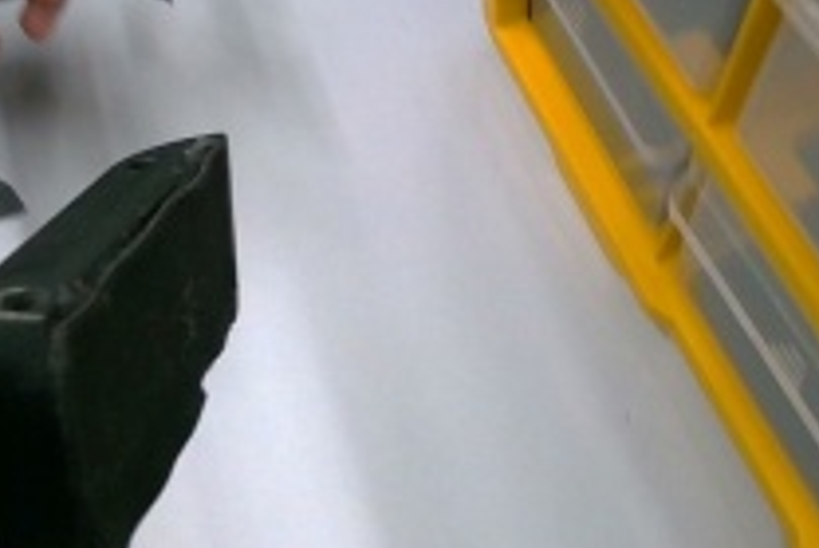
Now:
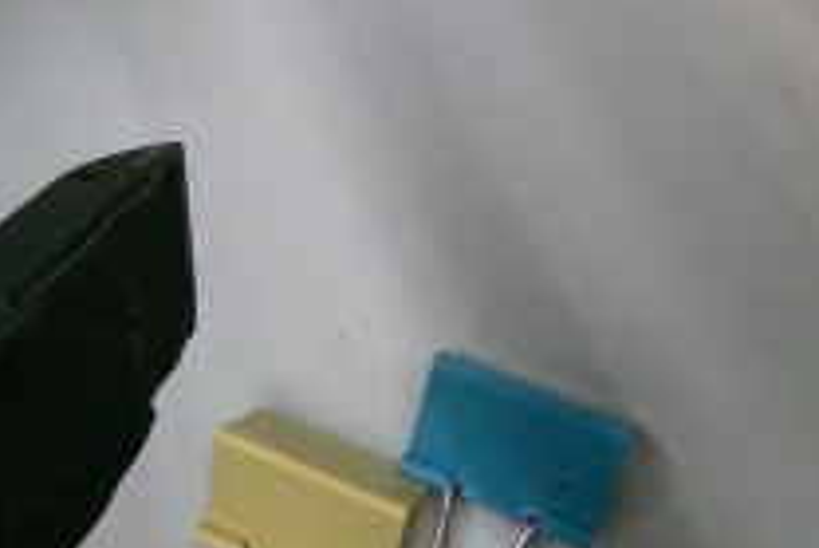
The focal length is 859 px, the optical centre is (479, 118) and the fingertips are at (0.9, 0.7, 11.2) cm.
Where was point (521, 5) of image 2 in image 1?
[448, 331]
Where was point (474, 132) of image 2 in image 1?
[405, 432]
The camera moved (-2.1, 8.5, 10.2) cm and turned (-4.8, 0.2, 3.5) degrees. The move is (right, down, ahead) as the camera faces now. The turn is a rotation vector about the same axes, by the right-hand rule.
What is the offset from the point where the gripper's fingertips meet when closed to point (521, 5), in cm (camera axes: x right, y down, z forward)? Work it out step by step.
In image 1: (448, 331)
Lens distortion: small
With the camera's turn undone = (448, 331) rotated by (4.8, -0.2, -3.5) degrees = (456, 258)
Disparity in y = 258 − 5 = 253 px
Pixels from centre = 258 − 118 = 140 px
Depth = (focal length × move down − pixels from centre × move ahead) / disparity = (859 × 8.5 − 140 × 10.2) / 253 = (7301.5 − 1428) / 253 = 5873.5 / 253 = 23.2 cm
Right of the camera = (x − centre x) × depth / focal length = (521 − 479) × 23.2 / 859 = 1.1 cm
Down from the camera = (y − centre y) × depth / focal length = (5 − 118) × 23.2 / 859 = -3.1 cm
From the fingertips = (right, down, depth) − fingertips = (1.1, -3.1, 23.2) − (0.9, 0.7, 11.2) = (0.2, -3.8, 12.0) cm
Would the fingertips close on that exact spot? no
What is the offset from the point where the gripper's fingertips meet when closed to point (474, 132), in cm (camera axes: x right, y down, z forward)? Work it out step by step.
In image 1: (405, 432)
Lens distortion: small
With the camera's turn undone = (405, 432) rotated by (4.8, -0.2, -3.5) degrees = (421, 357)
Disparity in y = 357 − 132 = 225 px
Pixels from centre = 357 − 118 = 239 px
Depth = (focal length × move down − pixels from centre × move ahead) / disparity = (859 × 8.5 − 239 × 10.2) / 225 = (7301.5 − 2437.8) / 225 = 4863.7 / 225 = 21.6 cm
Right of the camera = (x − centre x) × depth / focal length = (474 − 479) × 21.6 / 859 = -0.1 cm
Down from the camera = (y − centre y) × depth / focal length = (132 − 118) × 21.6 / 859 = 0.4 cm
From the fingertips = (right, down, depth) − fingertips = (-0.1, 0.4, 21.6) − (0.9, 0.7, 11.2) = (-1.0, -0.3, 10.4) cm
Would the fingertips close on that exact spot? no
